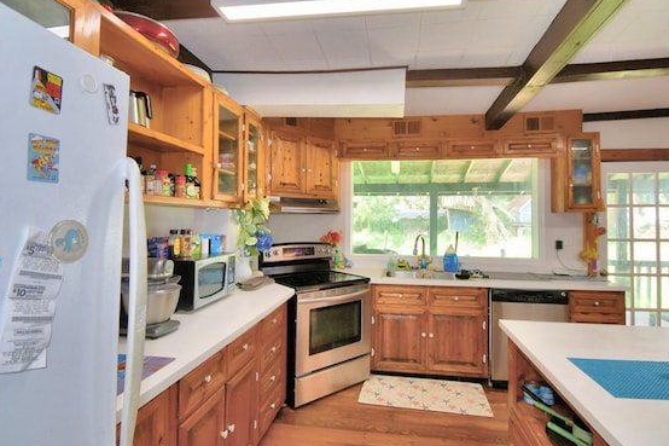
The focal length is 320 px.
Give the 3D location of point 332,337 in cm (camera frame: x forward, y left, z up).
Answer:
(266, 0, -94)

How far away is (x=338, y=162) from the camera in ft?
11.2

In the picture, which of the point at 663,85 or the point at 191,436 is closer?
the point at 191,436

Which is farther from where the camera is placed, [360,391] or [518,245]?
[518,245]

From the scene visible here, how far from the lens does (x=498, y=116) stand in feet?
9.05

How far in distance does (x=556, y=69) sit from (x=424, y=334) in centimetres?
230

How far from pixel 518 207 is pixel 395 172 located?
140 cm

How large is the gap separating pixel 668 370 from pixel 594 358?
0.23 meters

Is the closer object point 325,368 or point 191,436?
point 191,436

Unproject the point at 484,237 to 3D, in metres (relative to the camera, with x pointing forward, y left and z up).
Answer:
(3.42, -1.67, -0.16)

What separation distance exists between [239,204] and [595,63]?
2.76 metres

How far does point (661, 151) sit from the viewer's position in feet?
9.74

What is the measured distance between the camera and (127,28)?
1.37 meters

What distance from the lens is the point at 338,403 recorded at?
2.55 meters

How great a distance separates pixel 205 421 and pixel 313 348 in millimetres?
1159

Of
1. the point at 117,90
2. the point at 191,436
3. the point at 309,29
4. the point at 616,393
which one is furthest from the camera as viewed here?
the point at 309,29

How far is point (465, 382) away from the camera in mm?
2846

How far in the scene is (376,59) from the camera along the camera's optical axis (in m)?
2.16

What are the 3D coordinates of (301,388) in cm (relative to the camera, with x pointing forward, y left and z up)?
(246, 24, -125)

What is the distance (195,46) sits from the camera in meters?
2.14

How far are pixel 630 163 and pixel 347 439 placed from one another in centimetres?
370

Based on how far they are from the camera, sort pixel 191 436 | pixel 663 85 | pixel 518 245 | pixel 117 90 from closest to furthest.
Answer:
pixel 117 90 < pixel 191 436 < pixel 663 85 < pixel 518 245

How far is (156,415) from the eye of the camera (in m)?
1.14
